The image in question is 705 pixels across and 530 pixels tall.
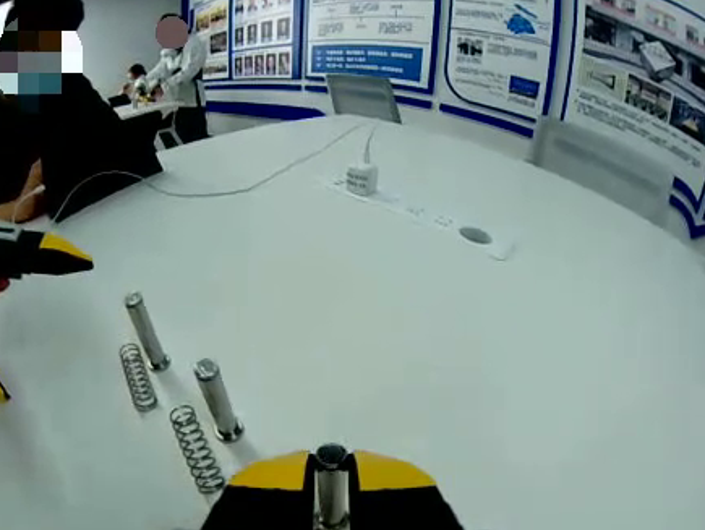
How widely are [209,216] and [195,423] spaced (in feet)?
0.93

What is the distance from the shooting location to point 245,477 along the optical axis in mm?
76

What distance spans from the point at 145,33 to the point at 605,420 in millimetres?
4994

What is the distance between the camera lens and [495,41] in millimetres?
1571

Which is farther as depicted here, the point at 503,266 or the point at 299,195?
the point at 299,195

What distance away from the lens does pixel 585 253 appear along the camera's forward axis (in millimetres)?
399

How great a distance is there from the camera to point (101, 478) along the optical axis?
12.3 centimetres

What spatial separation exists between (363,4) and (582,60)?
1.54m

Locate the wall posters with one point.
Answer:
(504,13)

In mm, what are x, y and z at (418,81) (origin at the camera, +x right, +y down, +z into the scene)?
(454, -1226, 2027)

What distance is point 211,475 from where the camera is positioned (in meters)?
0.14

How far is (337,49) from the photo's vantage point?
2.29 meters

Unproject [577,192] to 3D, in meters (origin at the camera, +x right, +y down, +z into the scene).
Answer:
(0.536, -0.183, 0.675)

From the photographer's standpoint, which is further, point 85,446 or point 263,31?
point 263,31

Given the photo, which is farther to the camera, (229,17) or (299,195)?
(229,17)

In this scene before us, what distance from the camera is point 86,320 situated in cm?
22.5

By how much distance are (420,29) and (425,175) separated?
190.3 cm

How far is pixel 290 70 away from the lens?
2.67 m
